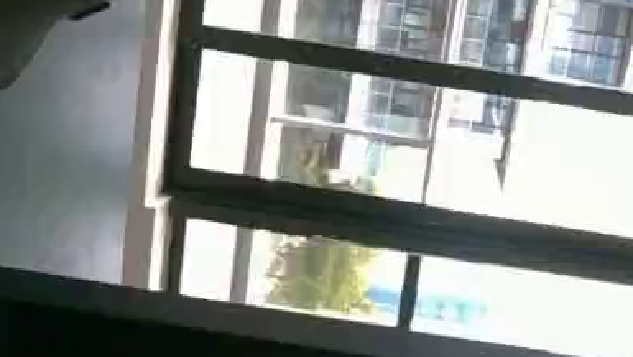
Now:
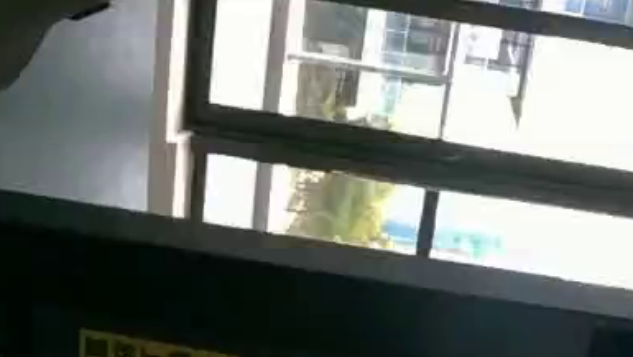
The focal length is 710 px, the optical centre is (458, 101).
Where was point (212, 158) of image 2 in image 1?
[192, 223]
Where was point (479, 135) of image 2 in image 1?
[463, 199]
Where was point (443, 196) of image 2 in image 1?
[426, 261]
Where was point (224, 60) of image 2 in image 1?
[205, 126]
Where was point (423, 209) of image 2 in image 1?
[405, 275]
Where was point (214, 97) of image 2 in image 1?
[195, 162]
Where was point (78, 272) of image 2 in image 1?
[49, 345]
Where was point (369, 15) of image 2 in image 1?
[352, 79]
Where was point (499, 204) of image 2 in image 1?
[482, 269]
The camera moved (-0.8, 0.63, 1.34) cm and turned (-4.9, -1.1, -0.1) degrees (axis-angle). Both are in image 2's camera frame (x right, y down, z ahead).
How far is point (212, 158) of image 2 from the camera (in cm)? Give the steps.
In image 1: (192, 223)
Lens distortion: small
Without the rotation = (192, 223) rotated by (4.9, 1.1, 0.1) degrees = (210, 160)
Shift in x = 210 - 212 = -2 px, too small to triangulate
Depth by eye: about 222.0 cm
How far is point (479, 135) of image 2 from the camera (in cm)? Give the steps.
In image 1: (463, 199)
Lens distortion: small
Without the rotation = (463, 199) rotated by (4.9, 1.1, 0.1) degrees = (476, 138)
Shift in x = 476 - 479 = -3 px, too small to triangulate
Depth by eye: about 213.1 cm
